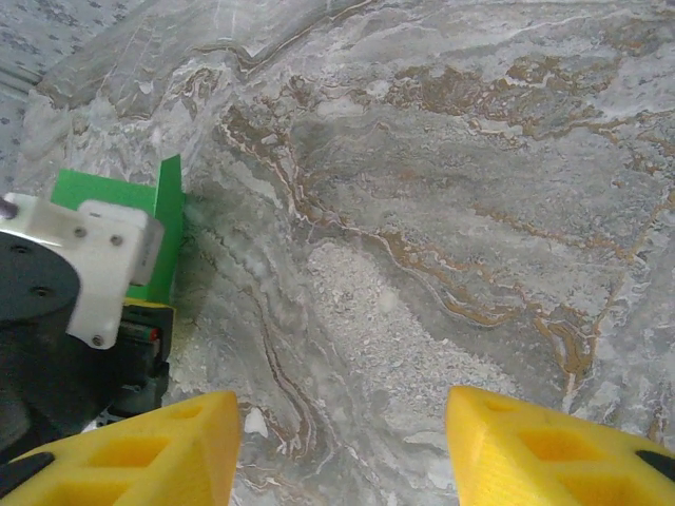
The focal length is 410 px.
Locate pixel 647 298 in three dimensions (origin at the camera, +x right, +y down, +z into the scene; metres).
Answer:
(0.128, 0.019, 0.170)

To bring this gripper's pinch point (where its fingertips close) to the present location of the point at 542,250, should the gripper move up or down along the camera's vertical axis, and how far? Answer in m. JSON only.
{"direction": "up", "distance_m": 0.037}

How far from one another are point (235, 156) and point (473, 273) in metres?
0.212

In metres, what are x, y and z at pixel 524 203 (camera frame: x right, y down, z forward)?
(0.092, -0.025, 0.203)

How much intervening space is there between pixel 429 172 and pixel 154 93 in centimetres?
32.6

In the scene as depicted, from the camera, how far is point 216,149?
347 millimetres

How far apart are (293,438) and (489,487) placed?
21.0cm

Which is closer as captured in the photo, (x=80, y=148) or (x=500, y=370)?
(x=500, y=370)

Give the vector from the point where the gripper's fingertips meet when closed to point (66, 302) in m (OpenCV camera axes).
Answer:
(-0.094, -0.019, 0.047)

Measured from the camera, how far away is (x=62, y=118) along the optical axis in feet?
1.776

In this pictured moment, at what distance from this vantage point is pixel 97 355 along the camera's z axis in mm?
218

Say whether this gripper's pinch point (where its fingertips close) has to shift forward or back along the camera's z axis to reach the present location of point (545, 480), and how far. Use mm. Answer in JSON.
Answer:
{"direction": "back", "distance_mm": 38}

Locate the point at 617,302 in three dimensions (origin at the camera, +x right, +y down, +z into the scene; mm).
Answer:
(120, 21, 175)

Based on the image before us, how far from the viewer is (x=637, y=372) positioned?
168mm

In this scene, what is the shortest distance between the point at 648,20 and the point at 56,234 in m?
0.303

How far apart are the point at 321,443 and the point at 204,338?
0.127m

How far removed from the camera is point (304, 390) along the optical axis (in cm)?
25.9

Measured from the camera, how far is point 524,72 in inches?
8.38

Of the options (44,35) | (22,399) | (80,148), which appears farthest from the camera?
(44,35)

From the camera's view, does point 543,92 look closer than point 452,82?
Yes

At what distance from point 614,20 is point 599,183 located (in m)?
0.080

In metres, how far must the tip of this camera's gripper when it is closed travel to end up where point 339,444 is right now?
0.164

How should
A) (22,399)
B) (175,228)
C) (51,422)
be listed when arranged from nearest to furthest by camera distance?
(22,399) < (51,422) < (175,228)

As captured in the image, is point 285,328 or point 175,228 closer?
point 285,328

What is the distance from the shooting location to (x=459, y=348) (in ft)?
0.688

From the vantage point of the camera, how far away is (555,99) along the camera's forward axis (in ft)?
0.664

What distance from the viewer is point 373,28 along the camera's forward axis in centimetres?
27.3
